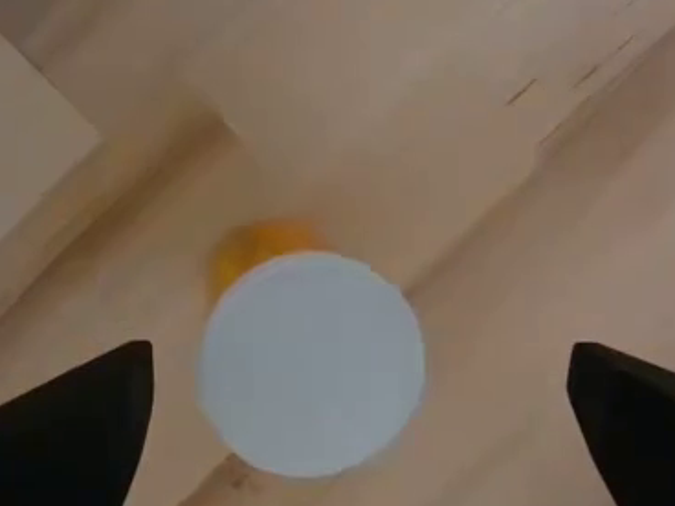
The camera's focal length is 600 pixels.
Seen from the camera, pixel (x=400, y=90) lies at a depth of 17.2 cm.
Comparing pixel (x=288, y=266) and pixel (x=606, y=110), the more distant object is pixel (x=606, y=110).
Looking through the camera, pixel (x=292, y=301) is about 10.9 cm away.
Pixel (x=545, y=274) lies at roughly 19.7 cm from the camera.
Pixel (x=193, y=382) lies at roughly 17.8 cm from the camera.
